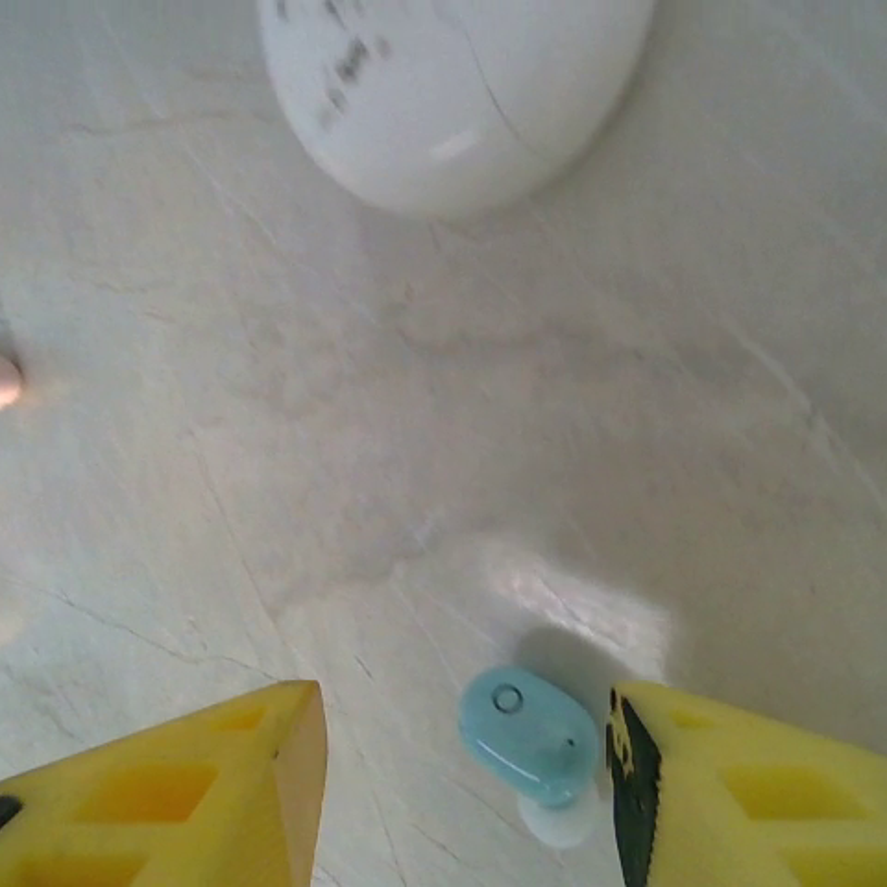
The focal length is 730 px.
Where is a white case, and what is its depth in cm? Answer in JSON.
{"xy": [453, 84], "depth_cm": 7.4}
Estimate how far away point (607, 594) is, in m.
0.101
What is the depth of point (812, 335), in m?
0.079
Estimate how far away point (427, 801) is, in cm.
13.5
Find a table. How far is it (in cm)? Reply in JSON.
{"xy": [758, 425], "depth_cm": 8.4}
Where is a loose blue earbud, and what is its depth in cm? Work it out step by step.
Location: (527, 734)
Endpoints: (483, 674), (592, 812)
Size in pixels = √((592 − 483)² + (812 − 674)²) = 176 px
True size ≈ 2.6 cm
Distance = focal length × true size ÷ size in pixels = 730 × 2.6 ÷ 176 = 10.8 cm
